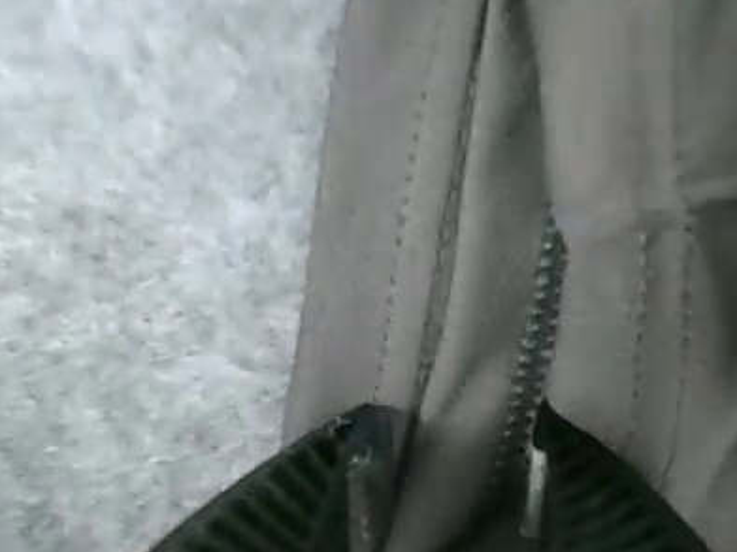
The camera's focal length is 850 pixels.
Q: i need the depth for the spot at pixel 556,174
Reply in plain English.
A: I'd estimate 4.3 inches.
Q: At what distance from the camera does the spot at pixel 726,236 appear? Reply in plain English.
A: Somewhere near 4.4 inches.
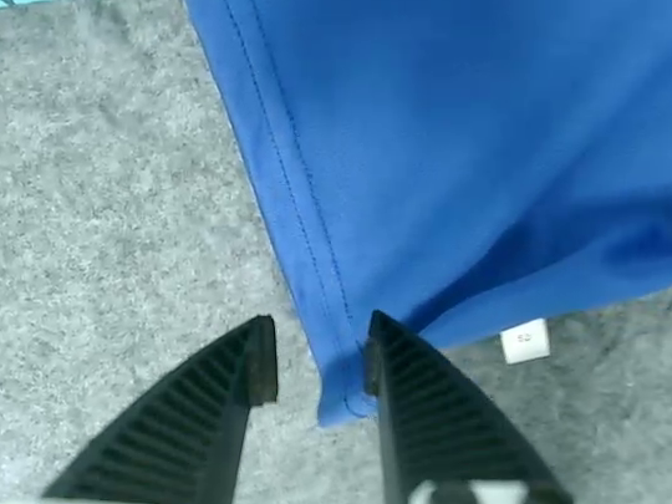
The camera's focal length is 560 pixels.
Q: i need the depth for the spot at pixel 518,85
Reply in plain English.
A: I'd estimate 6.8 inches.
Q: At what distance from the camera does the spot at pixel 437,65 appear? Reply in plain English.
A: Somewhere near 6.7 inches.
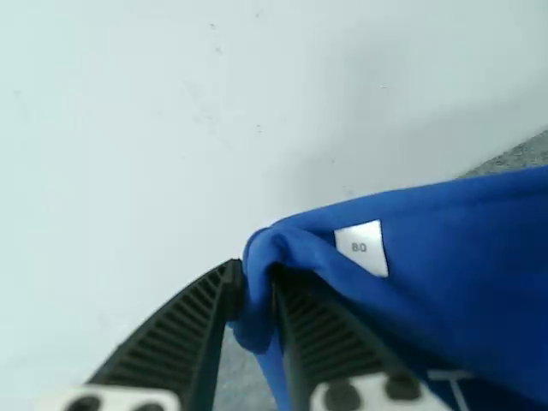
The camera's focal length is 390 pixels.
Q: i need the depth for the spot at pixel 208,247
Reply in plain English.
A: I'd estimate 11.5 inches.
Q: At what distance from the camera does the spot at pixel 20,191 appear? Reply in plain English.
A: Somewhere near 9.1 inches.
